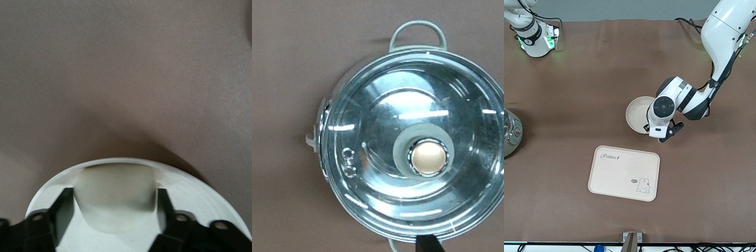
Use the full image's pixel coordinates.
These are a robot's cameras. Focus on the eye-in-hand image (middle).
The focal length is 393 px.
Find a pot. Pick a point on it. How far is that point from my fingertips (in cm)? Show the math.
Where the fingertips would meet: pixel (300, 242), depth ≈ 16.4 cm
Pot: pixel (419, 153), depth ≈ 43.2 cm
Ahead = object depth − fingertip depth = 43.2 − 16.4 = 26.8 cm
Right of the fingertips ≈ 11.3 cm
Down from the fingertips ≈ -0.1 cm
Total distance = √(ahead² + right² + down²) = √(26.8² + 11.3² + (-0.1)²) = 29.1 cm
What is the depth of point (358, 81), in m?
0.48
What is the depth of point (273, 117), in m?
0.62
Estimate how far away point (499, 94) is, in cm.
49.1
